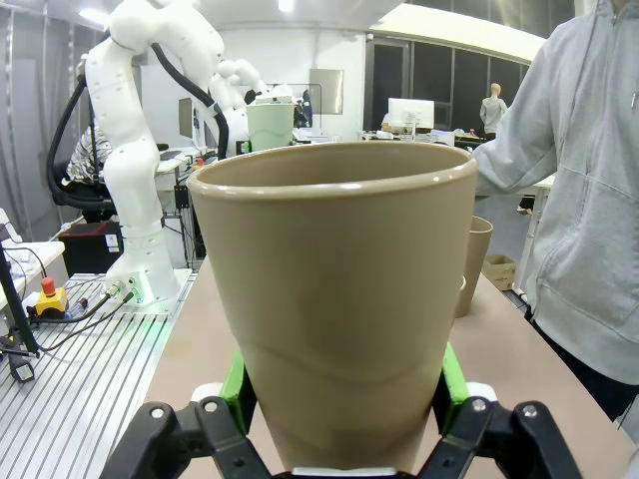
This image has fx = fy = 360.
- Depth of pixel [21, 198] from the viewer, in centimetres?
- 280.5 cm
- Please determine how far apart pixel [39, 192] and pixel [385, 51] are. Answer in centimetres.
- 558.7 cm
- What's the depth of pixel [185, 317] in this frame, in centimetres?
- 57.4 cm
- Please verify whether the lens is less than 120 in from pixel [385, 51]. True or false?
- false
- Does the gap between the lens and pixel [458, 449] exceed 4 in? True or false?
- false
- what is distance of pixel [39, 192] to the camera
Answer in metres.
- 3.148 m
